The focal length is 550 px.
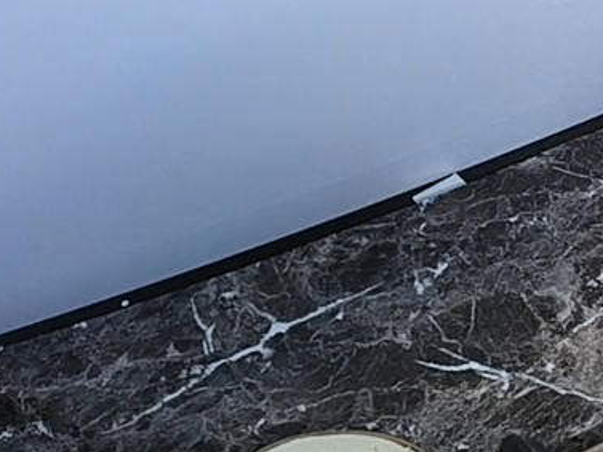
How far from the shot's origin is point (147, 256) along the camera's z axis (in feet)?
1.86

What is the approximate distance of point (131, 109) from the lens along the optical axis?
0.45 meters

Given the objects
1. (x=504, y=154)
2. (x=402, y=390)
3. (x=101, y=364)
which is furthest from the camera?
(x=504, y=154)

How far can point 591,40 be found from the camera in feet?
1.75

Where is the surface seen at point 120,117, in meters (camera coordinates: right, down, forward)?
(-0.155, -0.093, 0.449)

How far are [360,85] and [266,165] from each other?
11.9 cm

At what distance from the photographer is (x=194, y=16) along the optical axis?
406 mm

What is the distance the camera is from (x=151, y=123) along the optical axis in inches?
18.20

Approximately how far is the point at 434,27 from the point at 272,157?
0.20 metres

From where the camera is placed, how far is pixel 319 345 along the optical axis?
0.48 metres

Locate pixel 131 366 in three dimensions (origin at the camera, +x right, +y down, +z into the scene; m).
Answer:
(-0.163, 0.139, 0.507)

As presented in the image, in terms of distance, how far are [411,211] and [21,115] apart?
0.39 metres

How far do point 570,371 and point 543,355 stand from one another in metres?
0.03

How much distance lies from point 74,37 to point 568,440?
500 millimetres

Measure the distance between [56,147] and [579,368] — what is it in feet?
1.60

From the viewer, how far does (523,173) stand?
1.854ft

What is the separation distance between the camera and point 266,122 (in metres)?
0.49

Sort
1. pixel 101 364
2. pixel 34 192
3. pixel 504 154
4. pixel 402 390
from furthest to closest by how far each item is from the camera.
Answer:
pixel 504 154, pixel 101 364, pixel 34 192, pixel 402 390

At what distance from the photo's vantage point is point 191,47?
0.42 m

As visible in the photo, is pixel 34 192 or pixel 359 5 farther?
pixel 34 192

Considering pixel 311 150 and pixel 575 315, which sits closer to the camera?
pixel 575 315

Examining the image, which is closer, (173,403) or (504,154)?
(173,403)

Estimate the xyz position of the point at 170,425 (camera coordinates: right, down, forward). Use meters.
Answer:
(-0.114, 0.179, 0.458)
